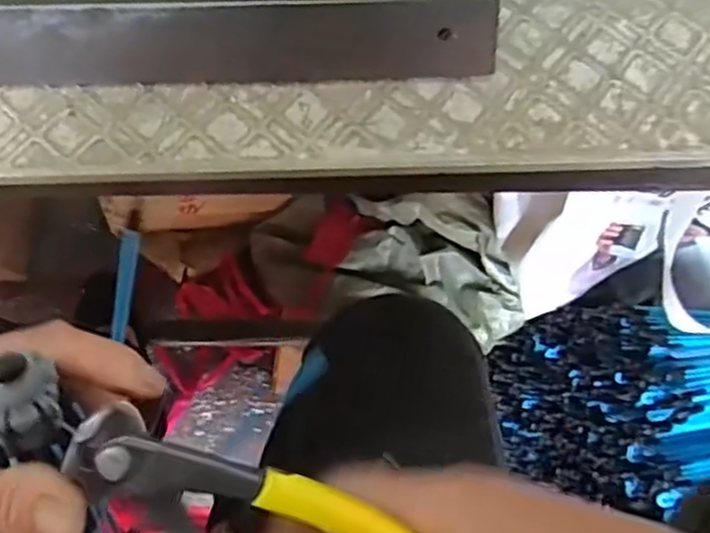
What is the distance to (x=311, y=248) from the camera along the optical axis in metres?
0.950

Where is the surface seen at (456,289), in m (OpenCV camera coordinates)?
(0.126, 0.026, 0.920)

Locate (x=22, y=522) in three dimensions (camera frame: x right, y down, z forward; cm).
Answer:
(-10.1, 7.8, 20.3)

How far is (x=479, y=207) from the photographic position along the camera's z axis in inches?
35.71

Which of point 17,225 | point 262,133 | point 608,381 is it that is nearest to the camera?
point 262,133

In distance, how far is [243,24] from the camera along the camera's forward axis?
0.290 meters

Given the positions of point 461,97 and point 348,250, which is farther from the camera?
point 348,250

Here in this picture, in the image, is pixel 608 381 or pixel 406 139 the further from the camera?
pixel 608 381

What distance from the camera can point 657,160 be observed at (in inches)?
12.79

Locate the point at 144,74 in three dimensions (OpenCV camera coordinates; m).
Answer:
(-0.096, -0.088, 0.295)

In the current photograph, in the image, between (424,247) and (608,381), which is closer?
(608,381)

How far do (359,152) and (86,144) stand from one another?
12.2 centimetres

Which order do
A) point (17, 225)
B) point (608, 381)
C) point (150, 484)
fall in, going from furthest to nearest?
point (17, 225)
point (608, 381)
point (150, 484)

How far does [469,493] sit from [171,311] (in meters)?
0.848

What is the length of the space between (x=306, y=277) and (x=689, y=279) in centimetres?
45.4

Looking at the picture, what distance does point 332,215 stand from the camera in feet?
3.214

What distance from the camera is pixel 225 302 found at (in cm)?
101.1

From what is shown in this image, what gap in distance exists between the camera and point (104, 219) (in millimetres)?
1017

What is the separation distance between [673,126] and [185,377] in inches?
31.82

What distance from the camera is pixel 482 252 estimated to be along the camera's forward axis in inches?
35.01

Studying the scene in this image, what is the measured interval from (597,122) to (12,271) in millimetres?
860

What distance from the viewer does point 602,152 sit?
320 mm

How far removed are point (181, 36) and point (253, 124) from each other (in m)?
0.051
